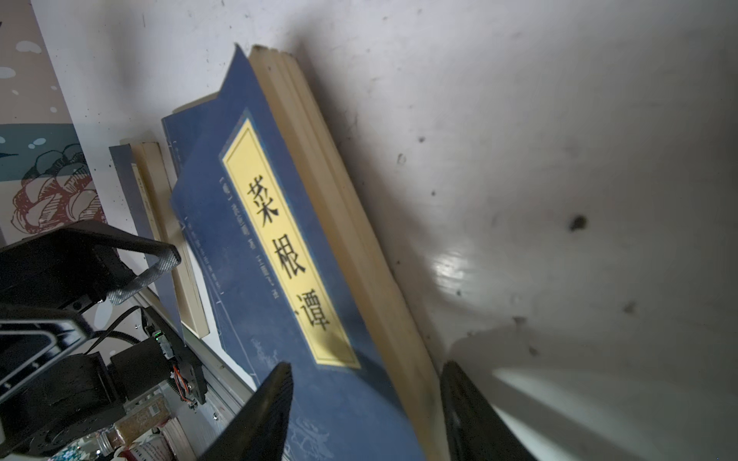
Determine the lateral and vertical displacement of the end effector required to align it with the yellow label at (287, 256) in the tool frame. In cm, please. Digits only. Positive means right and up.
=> [-3.0, +3.3]
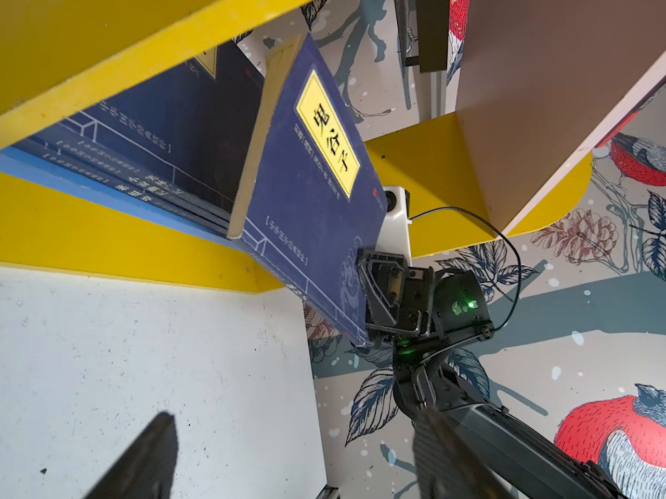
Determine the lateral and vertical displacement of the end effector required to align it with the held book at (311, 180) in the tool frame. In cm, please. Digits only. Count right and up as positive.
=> [+1.3, +1.3]
